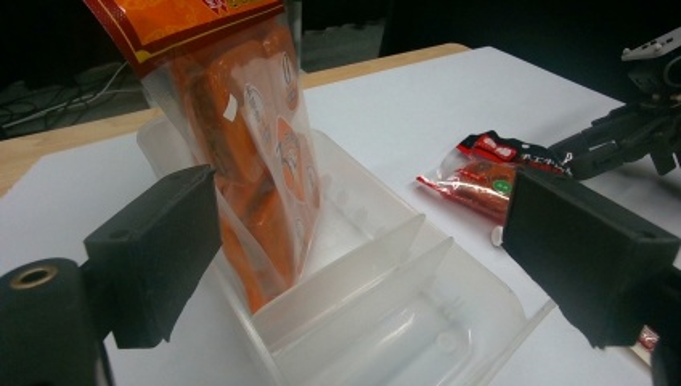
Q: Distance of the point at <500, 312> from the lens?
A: Roughly 0.211 m.
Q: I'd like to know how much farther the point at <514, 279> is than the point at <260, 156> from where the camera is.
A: Around 0.109 m, I think.
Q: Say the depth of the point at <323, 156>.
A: I'd say 0.307 m.
